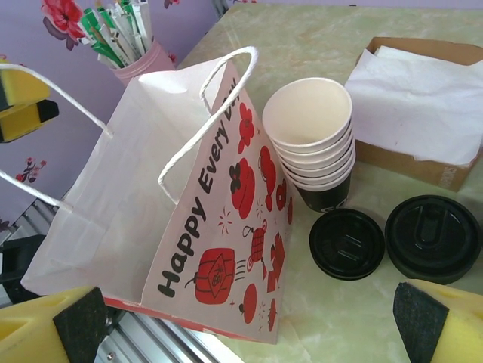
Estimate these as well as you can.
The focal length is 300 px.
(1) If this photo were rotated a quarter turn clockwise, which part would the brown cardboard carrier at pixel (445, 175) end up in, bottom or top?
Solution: bottom
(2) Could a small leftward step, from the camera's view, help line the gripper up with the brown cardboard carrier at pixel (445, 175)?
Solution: no
